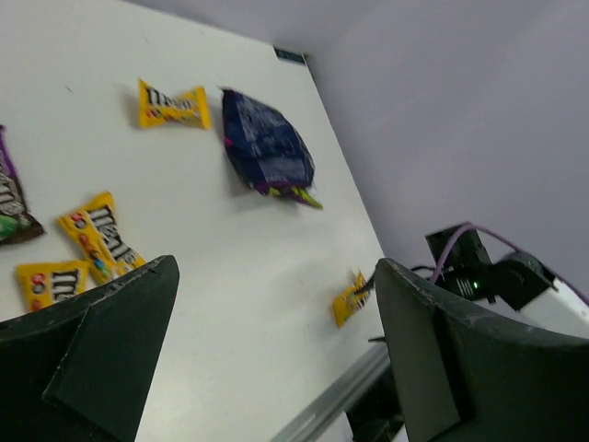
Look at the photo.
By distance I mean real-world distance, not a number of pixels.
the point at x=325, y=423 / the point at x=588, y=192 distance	24.3 inches
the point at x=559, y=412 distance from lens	2.1 inches
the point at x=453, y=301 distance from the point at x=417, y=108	32.0 inches
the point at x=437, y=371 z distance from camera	3.4 inches
